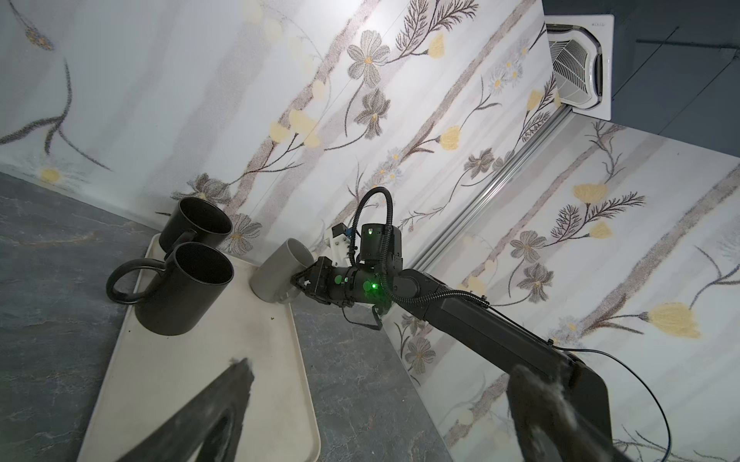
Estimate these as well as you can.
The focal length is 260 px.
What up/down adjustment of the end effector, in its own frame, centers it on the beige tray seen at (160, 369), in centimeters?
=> Shift 20.1 centimeters down.
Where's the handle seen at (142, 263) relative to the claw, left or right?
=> Left.
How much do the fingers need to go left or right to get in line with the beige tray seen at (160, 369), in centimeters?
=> It's 26.7 centimeters left.
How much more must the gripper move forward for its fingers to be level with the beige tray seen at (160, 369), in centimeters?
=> 15.3 centimeters from the fingertips.
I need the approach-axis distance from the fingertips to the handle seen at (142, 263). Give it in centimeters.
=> Roughly 20.6 centimeters ahead of the tips.
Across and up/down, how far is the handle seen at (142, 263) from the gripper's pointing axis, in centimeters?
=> You'd move 28.6 centimeters left and 9.0 centimeters down.
